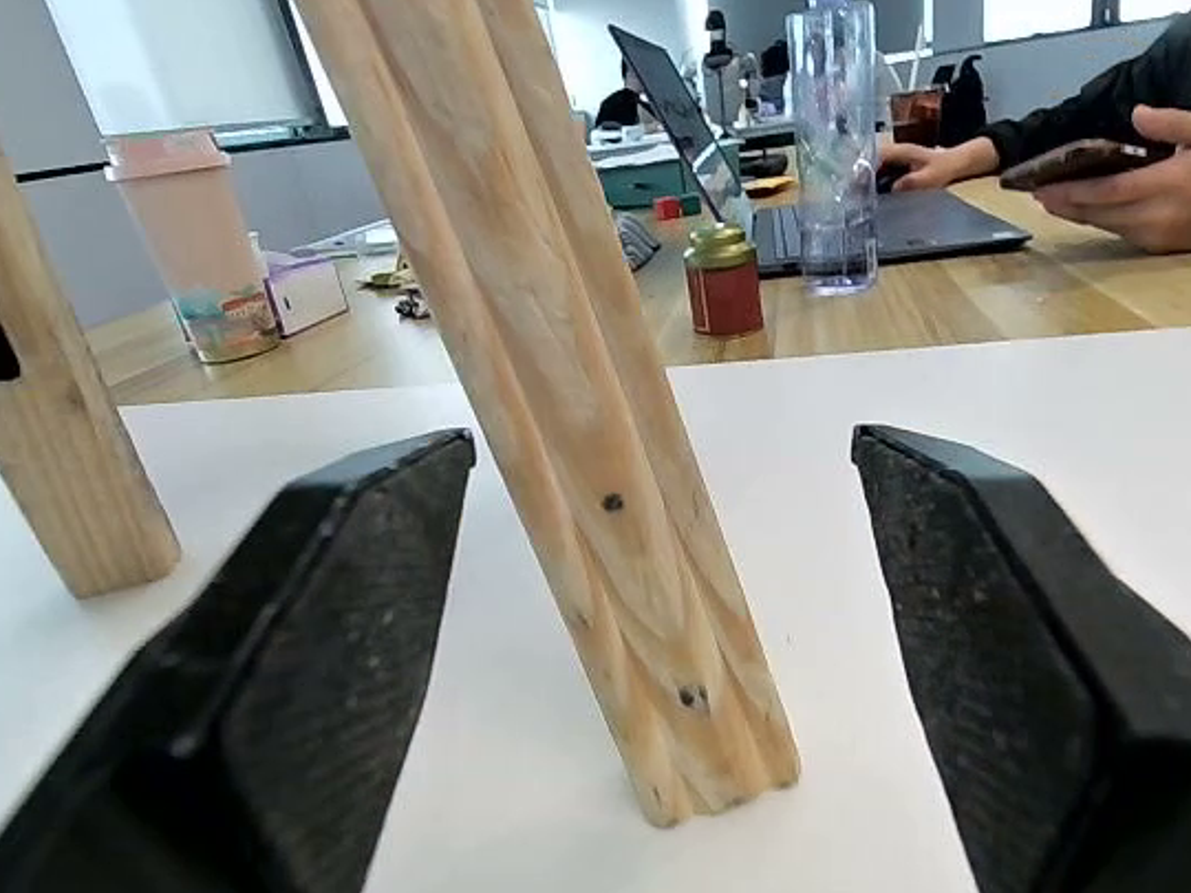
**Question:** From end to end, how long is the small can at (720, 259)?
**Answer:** about 7.6 cm

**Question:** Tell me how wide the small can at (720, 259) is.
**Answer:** about 4.9 cm

